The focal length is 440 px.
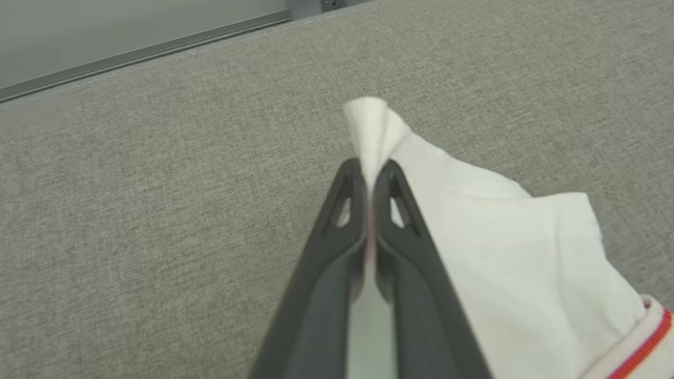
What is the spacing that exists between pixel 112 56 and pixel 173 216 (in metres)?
0.437

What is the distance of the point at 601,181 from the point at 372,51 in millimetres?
117

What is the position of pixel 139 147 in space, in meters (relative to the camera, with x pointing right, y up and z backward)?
(-0.081, 0.017, -0.179)

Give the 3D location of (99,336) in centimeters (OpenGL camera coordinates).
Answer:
(-7.8, -4.8, -14.8)

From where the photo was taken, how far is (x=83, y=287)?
0.154 m

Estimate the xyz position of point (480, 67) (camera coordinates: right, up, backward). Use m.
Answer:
(0.068, 0.058, -0.198)

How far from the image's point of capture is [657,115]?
18.7cm

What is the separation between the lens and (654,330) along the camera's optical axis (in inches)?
5.50

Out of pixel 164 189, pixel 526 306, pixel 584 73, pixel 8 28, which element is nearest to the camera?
pixel 526 306

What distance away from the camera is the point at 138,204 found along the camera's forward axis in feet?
0.545

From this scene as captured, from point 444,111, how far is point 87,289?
0.153 meters

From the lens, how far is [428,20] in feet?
0.709

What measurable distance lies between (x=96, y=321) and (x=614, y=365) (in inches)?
6.68

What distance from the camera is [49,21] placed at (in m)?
0.440

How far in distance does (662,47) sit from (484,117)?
0.113 meters

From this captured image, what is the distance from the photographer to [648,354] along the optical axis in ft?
0.451

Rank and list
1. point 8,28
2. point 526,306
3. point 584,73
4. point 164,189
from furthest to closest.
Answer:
point 8,28 > point 584,73 > point 164,189 > point 526,306

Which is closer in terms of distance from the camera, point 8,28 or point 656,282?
point 656,282

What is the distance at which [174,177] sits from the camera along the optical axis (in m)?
0.171

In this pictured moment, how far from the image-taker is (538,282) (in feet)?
0.470

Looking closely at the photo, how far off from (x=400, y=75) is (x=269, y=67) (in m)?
0.062

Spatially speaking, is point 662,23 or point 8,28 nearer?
point 662,23
